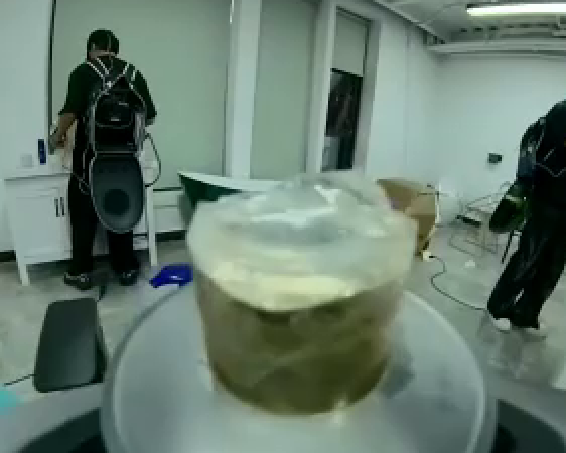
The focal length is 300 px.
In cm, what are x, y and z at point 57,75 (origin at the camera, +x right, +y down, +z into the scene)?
(-176.6, -118.9, 190.6)

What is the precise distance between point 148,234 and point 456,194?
13.416 feet

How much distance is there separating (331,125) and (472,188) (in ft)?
7.619

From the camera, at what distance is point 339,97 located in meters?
3.663

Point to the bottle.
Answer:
(301, 298)

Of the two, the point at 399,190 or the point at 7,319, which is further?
the point at 399,190

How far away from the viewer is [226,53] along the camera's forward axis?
2.678 m

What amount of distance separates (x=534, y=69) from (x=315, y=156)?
10.556 ft

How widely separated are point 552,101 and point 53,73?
5.363 meters

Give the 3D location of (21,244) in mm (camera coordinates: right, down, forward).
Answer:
(-1708, 119, 1614)

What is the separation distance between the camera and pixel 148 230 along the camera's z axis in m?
2.116

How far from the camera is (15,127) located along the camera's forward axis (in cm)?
175.9

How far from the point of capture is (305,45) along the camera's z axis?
3.074 m

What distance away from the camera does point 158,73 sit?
93.92 inches

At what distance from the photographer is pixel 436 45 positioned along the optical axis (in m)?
3.862

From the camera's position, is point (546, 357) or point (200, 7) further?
point (200, 7)

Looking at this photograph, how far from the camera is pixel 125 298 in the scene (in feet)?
5.645

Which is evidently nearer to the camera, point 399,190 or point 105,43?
point 105,43
